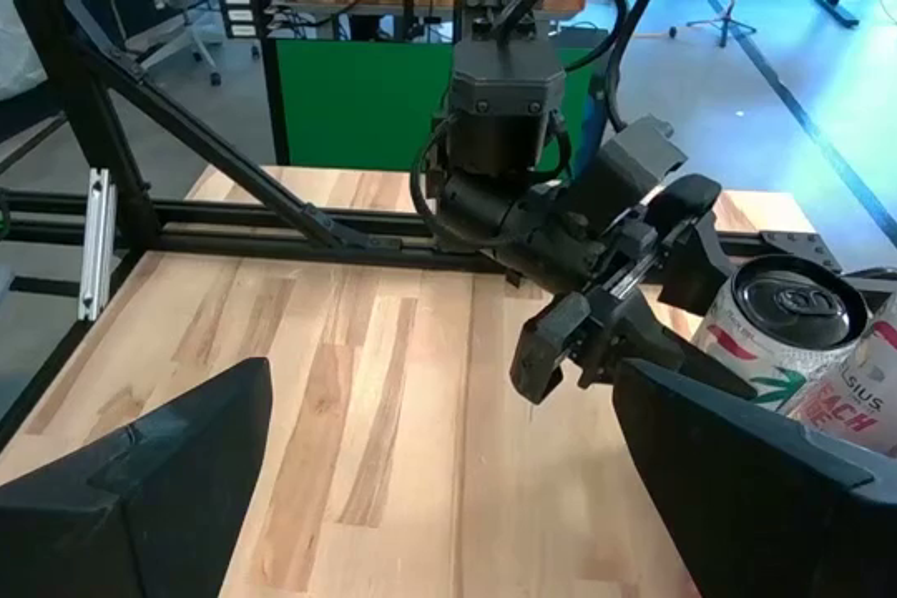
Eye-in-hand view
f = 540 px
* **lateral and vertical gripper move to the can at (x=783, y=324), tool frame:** right 156 mm / down 40 mm
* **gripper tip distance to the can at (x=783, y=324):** 202 mm
